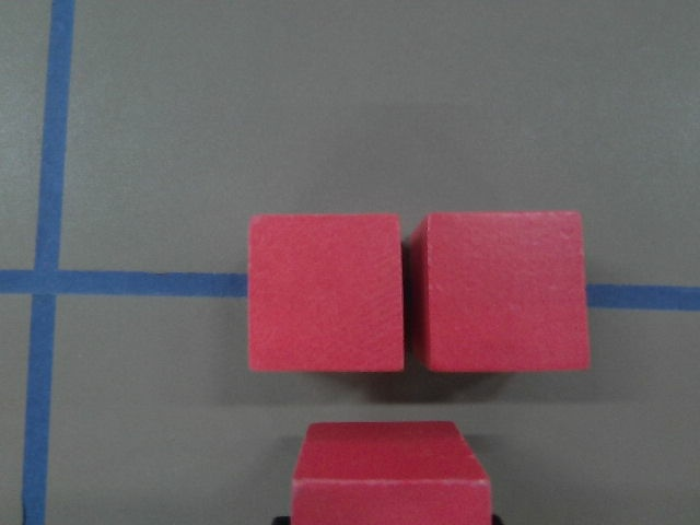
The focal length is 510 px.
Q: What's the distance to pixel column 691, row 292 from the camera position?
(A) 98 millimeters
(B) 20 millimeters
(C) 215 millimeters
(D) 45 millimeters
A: (C) 215 millimeters
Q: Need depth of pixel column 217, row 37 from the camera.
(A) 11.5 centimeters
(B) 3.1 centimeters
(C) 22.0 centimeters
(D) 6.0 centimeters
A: (C) 22.0 centimeters
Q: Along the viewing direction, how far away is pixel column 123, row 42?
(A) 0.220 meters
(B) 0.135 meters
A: (A) 0.220 meters
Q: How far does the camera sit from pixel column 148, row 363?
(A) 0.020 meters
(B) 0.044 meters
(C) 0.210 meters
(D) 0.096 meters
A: (C) 0.210 meters
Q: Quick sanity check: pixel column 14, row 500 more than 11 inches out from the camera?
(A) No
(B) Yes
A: (A) No
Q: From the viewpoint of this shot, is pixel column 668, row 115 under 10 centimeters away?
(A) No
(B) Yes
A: (A) No
